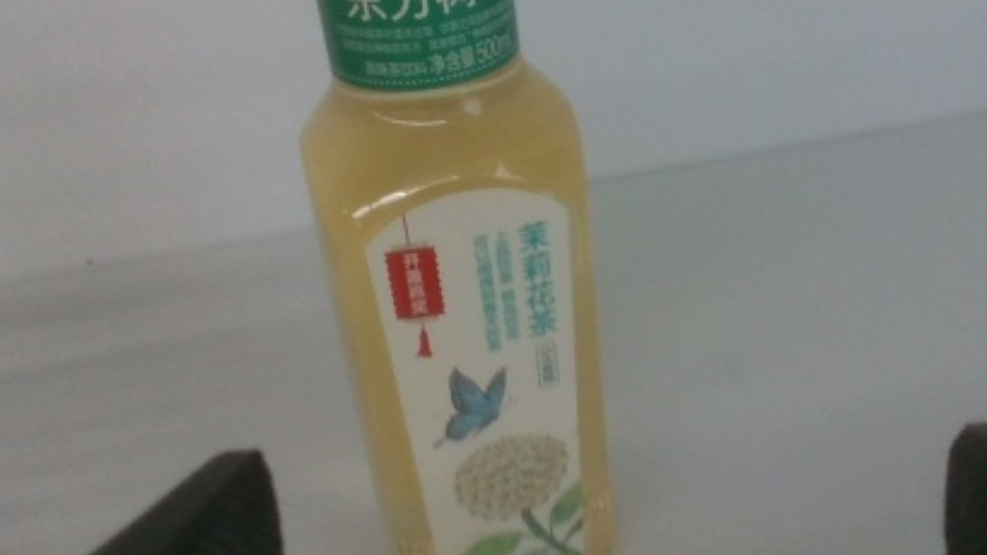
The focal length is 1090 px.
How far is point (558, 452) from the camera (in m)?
0.27
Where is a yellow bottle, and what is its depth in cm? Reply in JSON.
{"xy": [447, 177], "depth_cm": 22.4}
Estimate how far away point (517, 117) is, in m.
0.23
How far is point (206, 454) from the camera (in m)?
0.37
